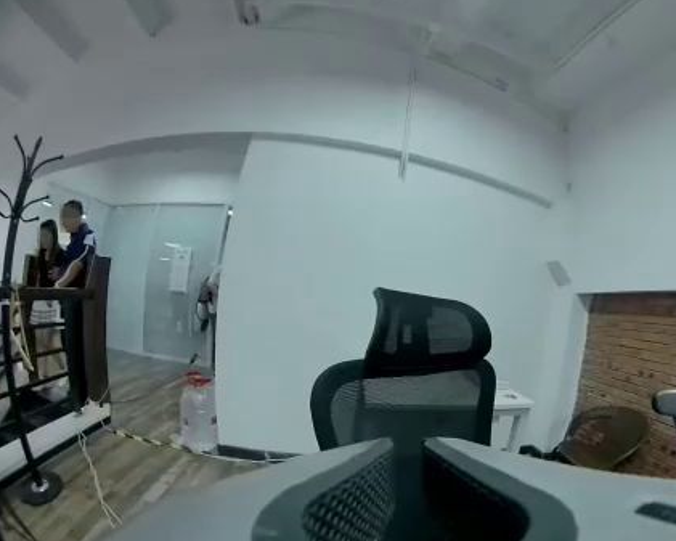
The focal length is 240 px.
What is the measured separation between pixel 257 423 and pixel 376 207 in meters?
1.572

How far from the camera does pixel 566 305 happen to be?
1292 millimetres

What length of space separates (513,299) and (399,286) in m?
0.856

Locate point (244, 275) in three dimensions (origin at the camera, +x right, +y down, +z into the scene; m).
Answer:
(-0.571, 0.019, 1.531)

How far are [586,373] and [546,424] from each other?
0.529m

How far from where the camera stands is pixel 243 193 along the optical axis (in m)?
1.604

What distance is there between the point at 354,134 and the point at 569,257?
73.22 inches

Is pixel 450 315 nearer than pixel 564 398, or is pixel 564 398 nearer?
pixel 450 315

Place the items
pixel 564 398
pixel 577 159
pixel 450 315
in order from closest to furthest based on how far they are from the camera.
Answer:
pixel 450 315
pixel 564 398
pixel 577 159

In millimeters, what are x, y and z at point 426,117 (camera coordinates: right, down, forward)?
(564, -1132, 1596)

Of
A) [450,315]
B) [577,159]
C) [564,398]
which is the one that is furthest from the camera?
[577,159]

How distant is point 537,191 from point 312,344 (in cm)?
201.2

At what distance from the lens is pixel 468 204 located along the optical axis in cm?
152.3

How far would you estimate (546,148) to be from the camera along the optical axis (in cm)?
154.3

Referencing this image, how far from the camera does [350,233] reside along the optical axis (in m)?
1.531

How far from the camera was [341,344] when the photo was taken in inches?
56.74

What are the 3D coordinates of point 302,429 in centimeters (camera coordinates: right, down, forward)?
(-27.7, 99.4, 138.1)

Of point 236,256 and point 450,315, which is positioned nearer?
point 450,315

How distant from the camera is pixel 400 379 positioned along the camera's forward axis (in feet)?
1.444

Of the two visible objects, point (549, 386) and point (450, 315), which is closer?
point (450, 315)

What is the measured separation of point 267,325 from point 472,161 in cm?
176.6

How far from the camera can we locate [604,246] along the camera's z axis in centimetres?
106.8

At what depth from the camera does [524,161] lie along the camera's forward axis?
153.1 centimetres
